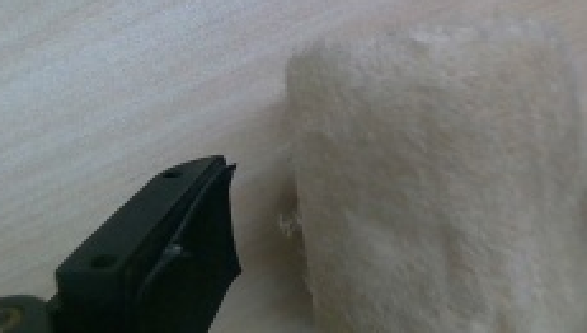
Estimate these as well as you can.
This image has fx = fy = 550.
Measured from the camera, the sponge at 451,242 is 4 inches away.
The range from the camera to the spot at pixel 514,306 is 4 inches.
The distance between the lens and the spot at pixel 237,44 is 6 inches.
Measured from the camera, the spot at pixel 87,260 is 3 inches away.
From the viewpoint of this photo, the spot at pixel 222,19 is 6 inches away.
